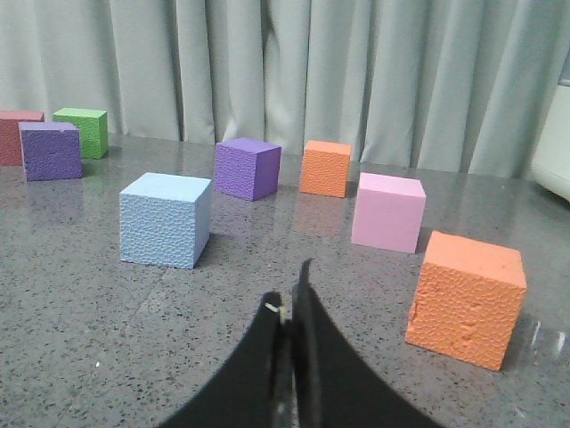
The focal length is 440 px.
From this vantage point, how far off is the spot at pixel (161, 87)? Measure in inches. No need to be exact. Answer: about 30 in
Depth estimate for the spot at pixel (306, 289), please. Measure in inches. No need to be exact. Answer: about 5 in
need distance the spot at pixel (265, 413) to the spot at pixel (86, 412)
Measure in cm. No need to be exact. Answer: about 19 cm
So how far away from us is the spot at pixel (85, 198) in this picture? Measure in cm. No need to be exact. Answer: about 49 cm
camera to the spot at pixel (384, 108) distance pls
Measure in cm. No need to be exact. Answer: about 74 cm
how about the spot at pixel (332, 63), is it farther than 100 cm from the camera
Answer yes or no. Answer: no
